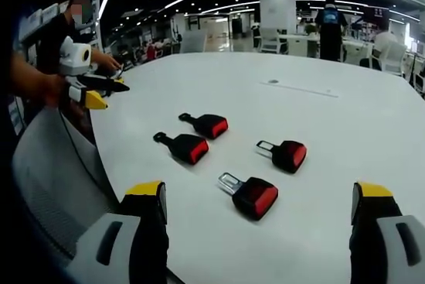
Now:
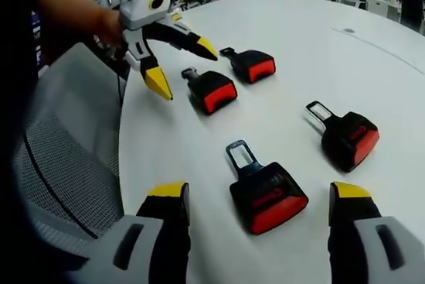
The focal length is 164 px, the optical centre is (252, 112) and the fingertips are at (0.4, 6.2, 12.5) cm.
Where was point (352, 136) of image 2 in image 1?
[290, 152]
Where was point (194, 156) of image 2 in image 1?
[195, 192]
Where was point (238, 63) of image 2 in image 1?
[200, 125]
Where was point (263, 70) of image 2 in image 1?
[221, 128]
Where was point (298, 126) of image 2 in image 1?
[255, 157]
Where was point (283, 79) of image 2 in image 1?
[235, 130]
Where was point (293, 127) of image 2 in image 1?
[251, 159]
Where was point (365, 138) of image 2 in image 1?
[297, 151]
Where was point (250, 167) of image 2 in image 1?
[238, 184]
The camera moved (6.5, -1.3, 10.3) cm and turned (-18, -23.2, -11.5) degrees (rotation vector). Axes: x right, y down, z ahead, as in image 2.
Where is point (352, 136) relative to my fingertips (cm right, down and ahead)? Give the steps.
Match in image 1: (290, 152)
Lens distortion: noticeable, but triangulation still works here
Corrected for the turn = (290, 152) rotated by (18, 23.2, 11.5) degrees = (363, 117)
Shift in y = 117 - 136 = -19 px
Pixels from centre = 117 - 112 = 5 px
Depth = (focal length * move down - pixels from centre * move ahead) / shift = (164 * (-1.3) - 5 * 10.3) / (-19) = (-213.2 - 51.5) / (-19) = -264.7 / (-19) = 13.9 cm
Right of the camera ≈ 9.9 cm
Down from the camera ≈ 2.4 cm
Offset = (right, down, depth) - fingertips = (9.9, 2.4, 13.9) - (0.4, 6.2, 12.5) = (9.5, -3.8, 1.4) cm
Between the fingers? no
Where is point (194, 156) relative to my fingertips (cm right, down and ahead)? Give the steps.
Match in image 1: (195, 192)
Lens distortion: too large to triangulate
Depth by eye ≈ 18.2 cm
Right of the camera ≈ -6.9 cm
Down from the camera ≈ 5.2 cm
Offset = (right, down, depth) - fingertips = (-6.9, 5.2, 18.2) - (0.4, 6.2, 12.5) = (-7.3, -1.0, 5.7) cm
Between the fingers? no
